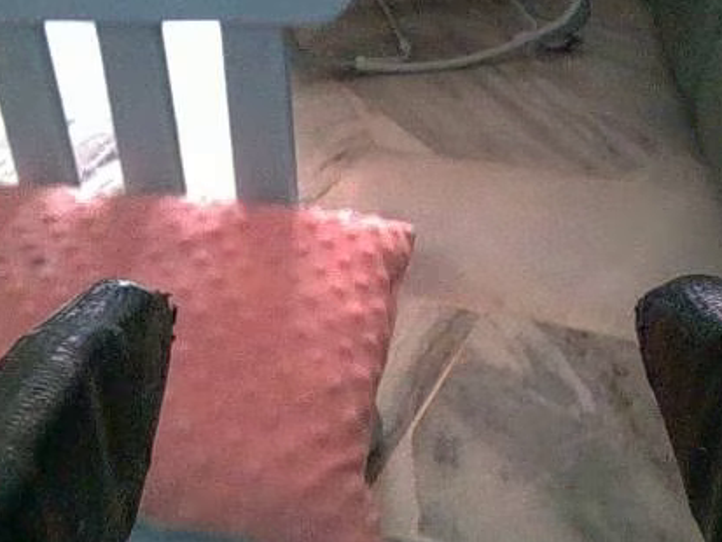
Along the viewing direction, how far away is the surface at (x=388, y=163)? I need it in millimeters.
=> I'd estimate 1114 millimeters.
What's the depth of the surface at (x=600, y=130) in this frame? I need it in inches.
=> Close to 45.2 inches.
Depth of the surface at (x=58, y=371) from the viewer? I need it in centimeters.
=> The camera is 7.0 centimeters from the surface at (x=58, y=371).
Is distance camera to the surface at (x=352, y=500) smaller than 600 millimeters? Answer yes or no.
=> yes
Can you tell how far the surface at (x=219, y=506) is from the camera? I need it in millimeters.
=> 340 millimeters, roughly.
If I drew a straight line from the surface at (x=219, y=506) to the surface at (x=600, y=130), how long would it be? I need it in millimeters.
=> approx 988 millimeters
